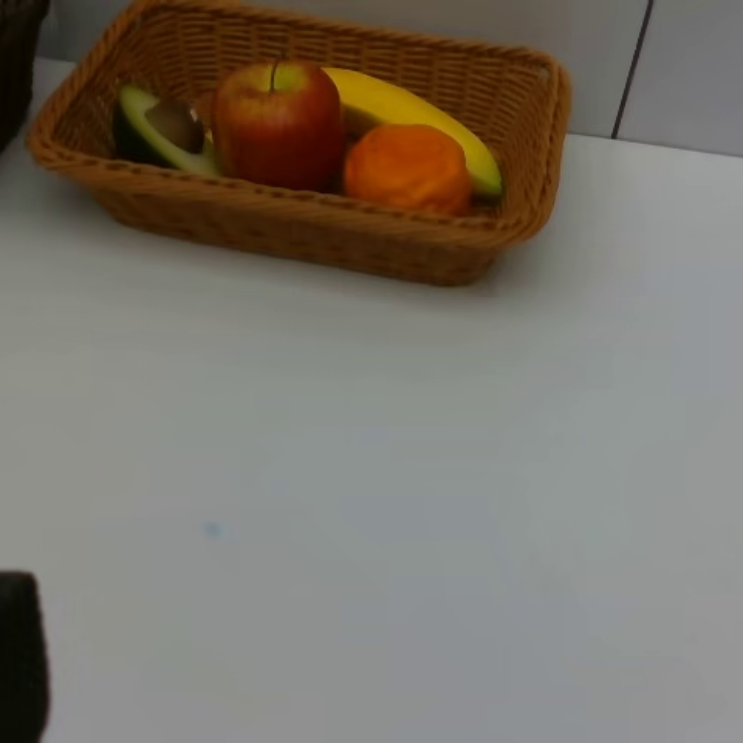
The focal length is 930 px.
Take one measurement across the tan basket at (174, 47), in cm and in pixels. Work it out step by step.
True size ~ 29.3 cm
Edges: (52, 98), (558, 178)
Size in pixels = sqrt((558 - 52)**2 + (178 - 98)**2) = 512 px
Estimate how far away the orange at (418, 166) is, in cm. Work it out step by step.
True size ~ 7.0 cm
Edges: (348, 157), (469, 174)
Size in pixels = sqrt((469 - 348)**2 + (174 - 157)**2) = 122 px
Distance from the camera = focal length * true size / size in pixels = 930 * 7.0 / 122 = 53.4 cm
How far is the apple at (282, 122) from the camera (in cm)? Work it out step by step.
True size ~ 7.7 cm
Edges: (212, 115), (345, 130)
Size in pixels = sqrt((345 - 212)**2 + (130 - 115)**2) = 134 px
Distance from the camera = focal length * true size / size in pixels = 930 * 7.7 / 134 = 53.4 cm
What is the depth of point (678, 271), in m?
0.58
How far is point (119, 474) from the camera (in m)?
0.46
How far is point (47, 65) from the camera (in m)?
0.68
